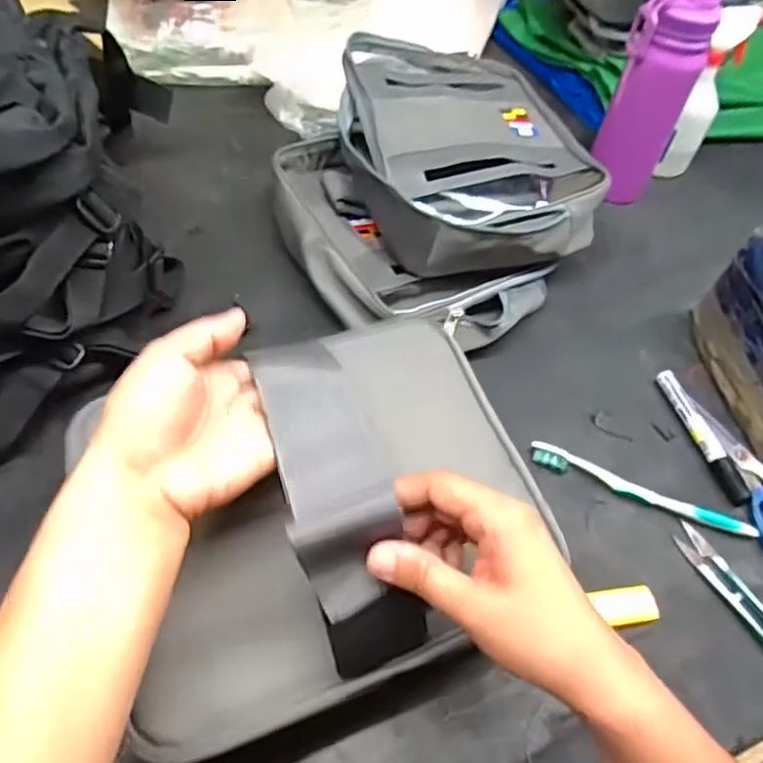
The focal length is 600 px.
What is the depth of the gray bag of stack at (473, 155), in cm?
61.8
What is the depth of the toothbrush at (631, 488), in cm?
48.5
